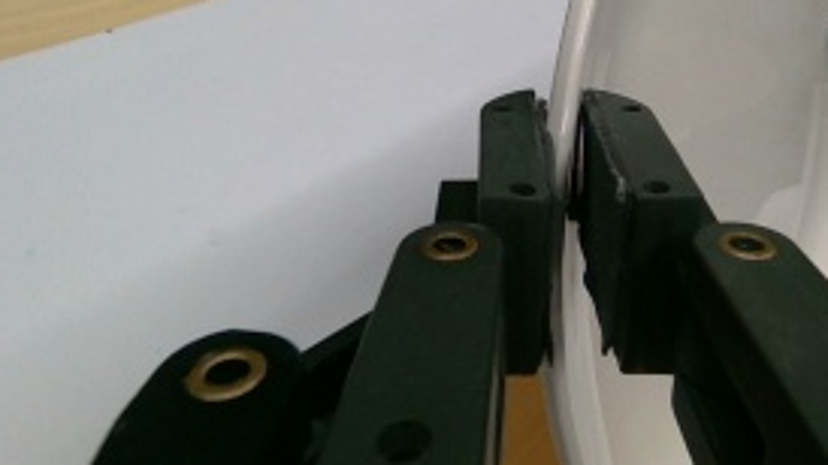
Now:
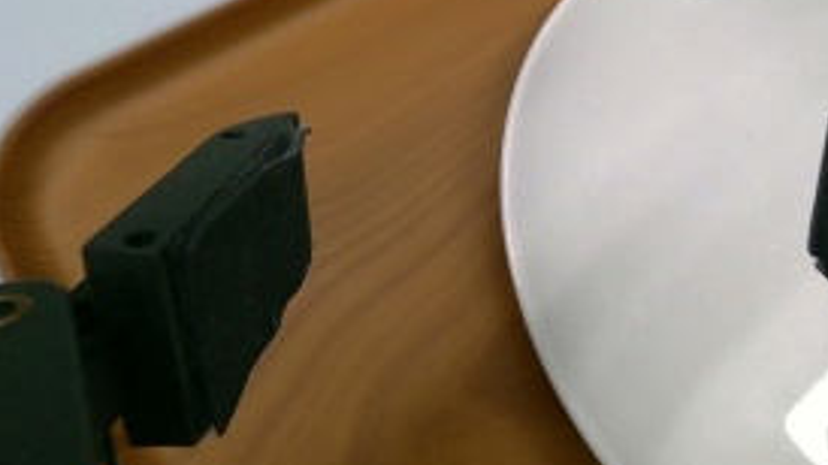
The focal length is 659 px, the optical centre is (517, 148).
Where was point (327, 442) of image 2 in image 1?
out of view
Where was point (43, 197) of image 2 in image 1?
out of view
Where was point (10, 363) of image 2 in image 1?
on the gripper
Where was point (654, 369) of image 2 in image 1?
out of view
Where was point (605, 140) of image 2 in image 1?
out of view
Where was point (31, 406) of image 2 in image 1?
on the gripper
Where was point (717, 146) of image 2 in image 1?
out of view
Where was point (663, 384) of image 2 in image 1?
out of view
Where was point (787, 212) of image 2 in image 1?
out of view
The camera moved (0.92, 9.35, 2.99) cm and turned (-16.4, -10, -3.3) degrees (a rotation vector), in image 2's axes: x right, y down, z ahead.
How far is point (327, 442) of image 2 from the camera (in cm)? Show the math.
Match in image 1: out of view, so can't triangulate
Depth ≈ 14.6 cm
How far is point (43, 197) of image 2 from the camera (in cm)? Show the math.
Match in image 1: out of view, so can't triangulate
Depth ≈ 16.2 cm
